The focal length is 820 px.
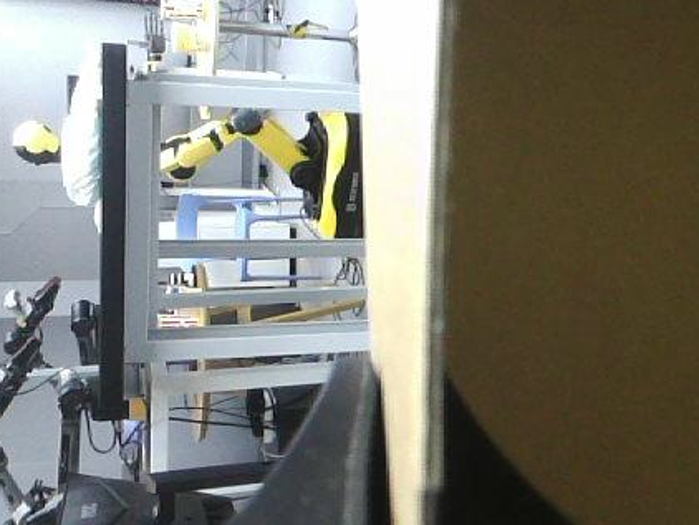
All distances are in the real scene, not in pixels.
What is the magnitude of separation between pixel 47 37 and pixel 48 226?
1.220 meters

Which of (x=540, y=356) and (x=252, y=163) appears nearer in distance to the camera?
(x=540, y=356)

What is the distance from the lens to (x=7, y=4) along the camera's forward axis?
16.566 feet

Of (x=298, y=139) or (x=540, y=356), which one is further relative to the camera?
(x=298, y=139)

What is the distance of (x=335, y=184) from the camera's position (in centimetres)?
331.1

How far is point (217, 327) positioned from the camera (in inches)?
75.71

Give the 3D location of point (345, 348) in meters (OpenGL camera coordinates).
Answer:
(-0.009, -0.202, -1.955)

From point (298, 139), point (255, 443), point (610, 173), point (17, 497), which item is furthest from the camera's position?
point (298, 139)

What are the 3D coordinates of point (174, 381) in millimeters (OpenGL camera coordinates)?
(-401, -272, -1940)

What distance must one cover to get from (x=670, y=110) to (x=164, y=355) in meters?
1.769

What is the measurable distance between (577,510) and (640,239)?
5.2 centimetres

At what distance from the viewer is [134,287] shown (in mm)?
1753

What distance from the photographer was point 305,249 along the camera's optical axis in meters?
2.908

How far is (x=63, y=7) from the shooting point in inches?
201.65

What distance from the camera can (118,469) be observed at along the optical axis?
2124 mm

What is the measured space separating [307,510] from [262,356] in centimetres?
203.4

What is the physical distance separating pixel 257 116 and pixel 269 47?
76.38 inches

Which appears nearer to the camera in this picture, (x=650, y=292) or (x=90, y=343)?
(x=650, y=292)

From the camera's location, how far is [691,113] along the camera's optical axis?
0.477ft

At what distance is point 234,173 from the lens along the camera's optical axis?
18.001ft

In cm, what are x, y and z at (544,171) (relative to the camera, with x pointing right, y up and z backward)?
(3.5, 1.6, -14.5)

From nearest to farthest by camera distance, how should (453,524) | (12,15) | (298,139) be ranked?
(453,524), (298,139), (12,15)
